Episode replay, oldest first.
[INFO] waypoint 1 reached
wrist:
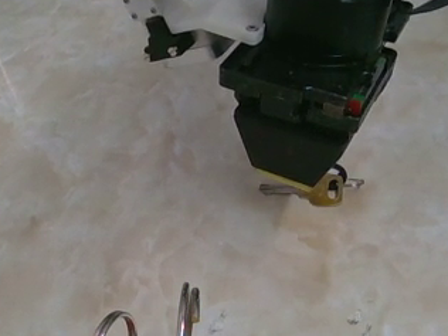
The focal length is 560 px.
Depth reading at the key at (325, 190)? approx. 33.2 cm
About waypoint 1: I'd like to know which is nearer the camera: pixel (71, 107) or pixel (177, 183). pixel (177, 183)
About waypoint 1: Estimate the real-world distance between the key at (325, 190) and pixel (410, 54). approx. 18.6 cm
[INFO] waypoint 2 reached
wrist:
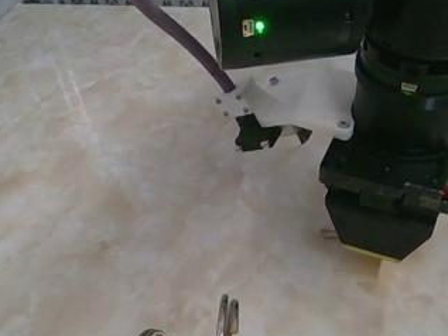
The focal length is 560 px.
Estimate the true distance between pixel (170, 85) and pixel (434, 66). approx. 35.4 cm
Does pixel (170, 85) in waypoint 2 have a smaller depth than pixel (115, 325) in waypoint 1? no
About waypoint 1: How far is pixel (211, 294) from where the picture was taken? approx. 31.7 cm
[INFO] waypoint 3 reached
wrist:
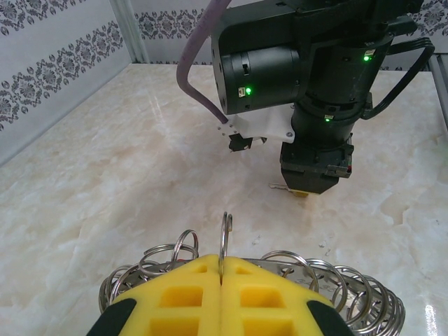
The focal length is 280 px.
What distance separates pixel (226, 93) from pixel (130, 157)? approx. 32.2 cm
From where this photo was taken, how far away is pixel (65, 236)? approx. 36.3 cm
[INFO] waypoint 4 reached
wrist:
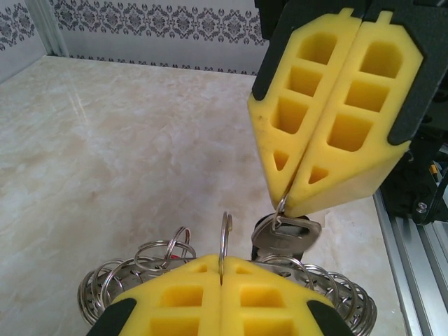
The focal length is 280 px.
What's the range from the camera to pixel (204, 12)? approx. 60.4 cm
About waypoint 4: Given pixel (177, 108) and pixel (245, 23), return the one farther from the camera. pixel (245, 23)
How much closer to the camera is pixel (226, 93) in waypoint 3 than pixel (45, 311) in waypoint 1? 13.6 cm
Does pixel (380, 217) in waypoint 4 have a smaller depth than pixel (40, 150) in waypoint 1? yes
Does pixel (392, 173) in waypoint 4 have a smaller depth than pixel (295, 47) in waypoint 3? no
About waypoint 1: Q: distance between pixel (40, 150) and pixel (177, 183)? approx. 12.3 cm
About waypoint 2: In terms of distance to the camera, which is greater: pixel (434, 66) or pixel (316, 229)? pixel (316, 229)
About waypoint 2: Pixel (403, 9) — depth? approx. 22.5 cm
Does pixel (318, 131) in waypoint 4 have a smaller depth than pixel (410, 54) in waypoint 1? yes
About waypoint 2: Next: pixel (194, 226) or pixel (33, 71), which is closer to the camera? pixel (194, 226)
